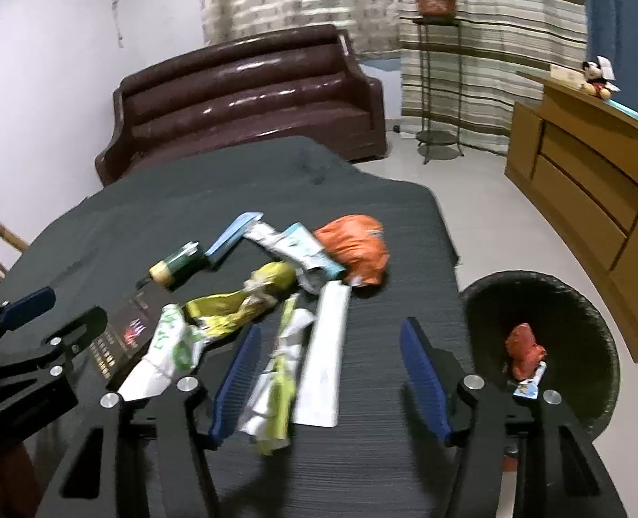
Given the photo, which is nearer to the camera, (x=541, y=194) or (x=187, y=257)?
(x=187, y=257)

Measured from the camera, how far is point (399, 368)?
147mm

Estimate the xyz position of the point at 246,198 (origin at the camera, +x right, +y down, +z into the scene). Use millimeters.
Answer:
(-86, -71, 326)

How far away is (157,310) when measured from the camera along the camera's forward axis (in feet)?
0.592

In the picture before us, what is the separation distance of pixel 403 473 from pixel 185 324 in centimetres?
15.0

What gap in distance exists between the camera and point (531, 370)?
0.296 metres

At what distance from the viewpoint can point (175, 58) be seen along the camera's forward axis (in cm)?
149.4

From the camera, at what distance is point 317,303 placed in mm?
193

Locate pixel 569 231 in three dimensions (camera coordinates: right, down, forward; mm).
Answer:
(1074, -118, 876)

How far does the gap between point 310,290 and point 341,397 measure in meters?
0.078

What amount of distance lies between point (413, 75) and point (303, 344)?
2.141 metres

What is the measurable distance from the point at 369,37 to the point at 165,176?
1.976 metres

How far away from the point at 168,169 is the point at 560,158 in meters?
1.411

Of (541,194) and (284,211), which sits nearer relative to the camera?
(284,211)

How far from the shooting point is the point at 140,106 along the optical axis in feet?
5.174

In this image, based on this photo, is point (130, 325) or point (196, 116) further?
point (196, 116)

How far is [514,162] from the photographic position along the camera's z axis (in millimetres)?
1256

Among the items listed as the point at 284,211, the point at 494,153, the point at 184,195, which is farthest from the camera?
the point at 494,153

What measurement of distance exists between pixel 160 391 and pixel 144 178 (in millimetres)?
531

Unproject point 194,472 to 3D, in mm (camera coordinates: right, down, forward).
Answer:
(-27, 45, 44)

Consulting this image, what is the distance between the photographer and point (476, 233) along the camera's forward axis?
1079 millimetres

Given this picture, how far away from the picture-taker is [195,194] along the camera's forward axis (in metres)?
0.363

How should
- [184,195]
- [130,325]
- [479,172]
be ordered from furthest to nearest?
1. [479,172]
2. [184,195]
3. [130,325]
